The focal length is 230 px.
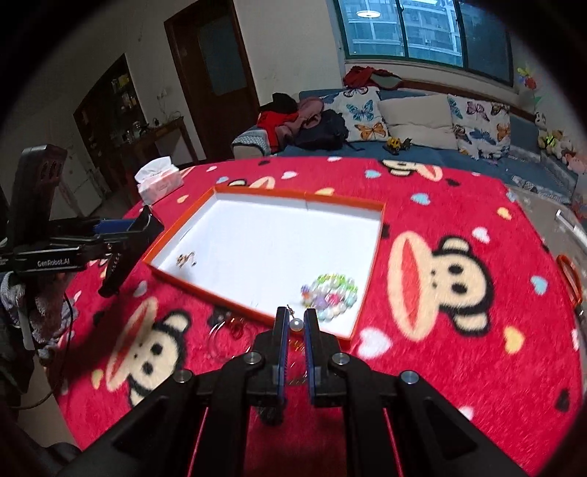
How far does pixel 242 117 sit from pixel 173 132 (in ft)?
2.952

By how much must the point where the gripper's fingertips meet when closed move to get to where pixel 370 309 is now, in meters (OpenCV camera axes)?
(0.075, 0.019, 0.083)

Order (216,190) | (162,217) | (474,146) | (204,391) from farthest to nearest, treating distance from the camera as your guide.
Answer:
(474,146) → (162,217) → (216,190) → (204,391)

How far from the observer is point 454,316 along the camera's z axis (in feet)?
0.587

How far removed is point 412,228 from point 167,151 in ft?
10.159

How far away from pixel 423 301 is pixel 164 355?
28.5 cm

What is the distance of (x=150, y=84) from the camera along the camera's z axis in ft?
5.581

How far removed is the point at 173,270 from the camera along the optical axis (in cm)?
29.5

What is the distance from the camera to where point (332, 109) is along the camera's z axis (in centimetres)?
136.6

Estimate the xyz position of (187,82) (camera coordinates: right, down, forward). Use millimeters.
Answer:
(-1138, -1826, 1693)

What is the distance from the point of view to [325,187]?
0.375m

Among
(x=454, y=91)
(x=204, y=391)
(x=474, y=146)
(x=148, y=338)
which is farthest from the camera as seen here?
(x=454, y=91)

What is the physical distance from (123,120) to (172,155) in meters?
1.320

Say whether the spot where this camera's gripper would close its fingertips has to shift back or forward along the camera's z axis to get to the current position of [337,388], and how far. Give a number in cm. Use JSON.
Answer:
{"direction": "back", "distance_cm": 6.6}

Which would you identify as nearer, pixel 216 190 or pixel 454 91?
pixel 216 190

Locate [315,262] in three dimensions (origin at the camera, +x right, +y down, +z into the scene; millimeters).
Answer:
(25, 10, 264)

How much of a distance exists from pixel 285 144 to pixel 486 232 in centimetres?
137.3

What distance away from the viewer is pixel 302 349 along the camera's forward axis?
19.6 centimetres

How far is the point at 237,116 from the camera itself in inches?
83.51

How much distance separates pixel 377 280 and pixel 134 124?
3060 mm

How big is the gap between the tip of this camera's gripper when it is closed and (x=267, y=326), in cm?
10.2

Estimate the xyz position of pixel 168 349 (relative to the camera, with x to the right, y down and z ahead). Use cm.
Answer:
(-14.1, 10.7, 20.8)

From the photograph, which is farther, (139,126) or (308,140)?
(139,126)

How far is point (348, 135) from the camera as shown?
4.456 ft

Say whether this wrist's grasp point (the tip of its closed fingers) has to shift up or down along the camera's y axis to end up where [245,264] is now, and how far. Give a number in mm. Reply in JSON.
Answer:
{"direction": "up", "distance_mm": 23}

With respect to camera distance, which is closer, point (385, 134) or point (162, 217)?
point (162, 217)

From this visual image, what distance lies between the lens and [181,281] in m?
0.244
